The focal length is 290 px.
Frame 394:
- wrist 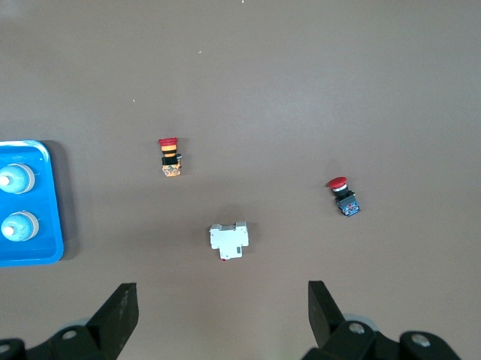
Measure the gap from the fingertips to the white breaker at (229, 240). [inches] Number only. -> 17.2
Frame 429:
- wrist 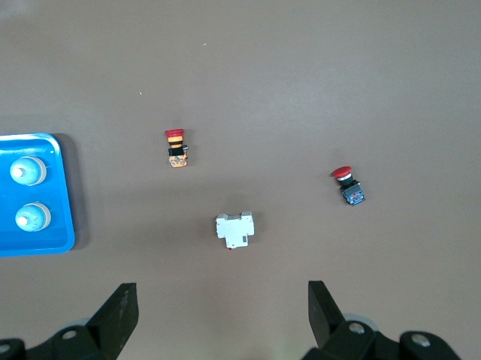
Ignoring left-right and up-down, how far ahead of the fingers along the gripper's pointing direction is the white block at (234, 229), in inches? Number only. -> 17.2
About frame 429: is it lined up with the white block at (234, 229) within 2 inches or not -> No.
